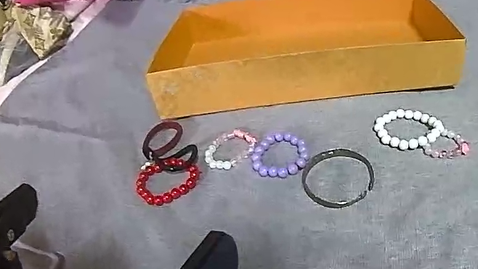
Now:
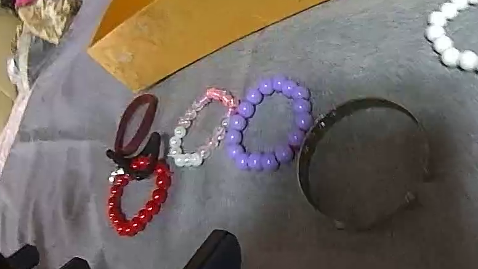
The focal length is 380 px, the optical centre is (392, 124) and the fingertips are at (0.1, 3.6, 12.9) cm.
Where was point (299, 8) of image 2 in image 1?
[300, 99]
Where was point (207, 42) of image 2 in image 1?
[235, 102]
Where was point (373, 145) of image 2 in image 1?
[344, 171]
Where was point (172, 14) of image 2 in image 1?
[222, 75]
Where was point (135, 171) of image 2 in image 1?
[167, 166]
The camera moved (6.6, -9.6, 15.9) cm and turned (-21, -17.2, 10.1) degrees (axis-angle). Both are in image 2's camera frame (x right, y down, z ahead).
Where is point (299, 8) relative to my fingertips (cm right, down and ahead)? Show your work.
In image 1: (300, 99)
Lens distortion: small
Corrected for the turn = (300, 99) rotated by (21, 17.2, -10.1) degrees = (397, -41)
Shift in x = 397 − 299 = 98 px
Pixels from centre = 397 − 392 = 5 px
Depth = (focal length × move right − pixels from centre × move ahead) / shift = (380 × 6.6 − 5 × 15.9) / 98 = (2508 − 79.5) / 98 = 2428.5 / 98 = 24.8 cm
Right of the camera ≈ -6.4 cm
Down from the camera ≈ -8.0 cm
From the fingertips = (right, down, depth) − fingertips = (-6.4, -8.0, 24.8) − (0.1, 3.6, 12.9) = (-6.5, -11.6, 11.9) cm
Between the fingers? no
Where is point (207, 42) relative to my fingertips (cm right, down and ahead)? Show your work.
In image 1: (235, 102)
Lens distortion: noticeable, but triangulation still works here
Corrected for the turn = (235, 102) rotated by (21, 17.2, -10.1) degrees = (337, -21)
Shift in x = 337 − 207 = 130 px
Pixels from centre = 337 − 392 = -55 px
Depth = (focal length × move right − pixels from centre × move ahead) / shift = (380 × 6.6 − (-55) × 15.9) / 130 = (2508 − (-874.5)) / 130 = 3382.5 / 130 = 26.0 cm
Right of the camera ≈ -14.1 cm
Down from the camera ≈ -6.2 cm
From the fingertips = (right, down, depth) − fingertips = (-14.1, -6.2, 26.0) − (0.1, 3.6, 12.9) = (-14.2, -9.8, 13.1) cm
Between the fingers? no
